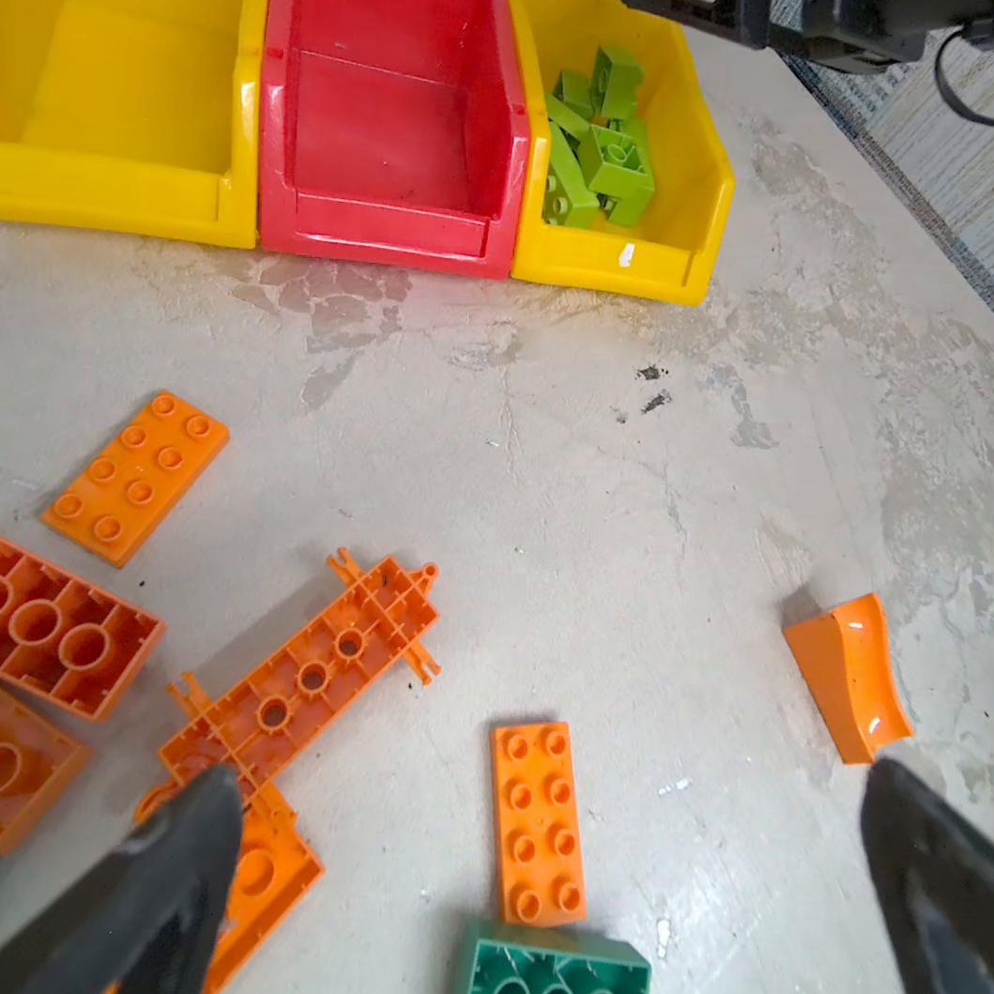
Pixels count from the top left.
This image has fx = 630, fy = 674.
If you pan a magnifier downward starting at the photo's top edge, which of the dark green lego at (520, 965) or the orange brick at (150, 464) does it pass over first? the orange brick
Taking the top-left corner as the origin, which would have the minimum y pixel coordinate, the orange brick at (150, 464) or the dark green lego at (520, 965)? the orange brick
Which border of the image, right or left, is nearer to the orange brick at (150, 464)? left
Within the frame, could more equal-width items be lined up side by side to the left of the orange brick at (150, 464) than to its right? no
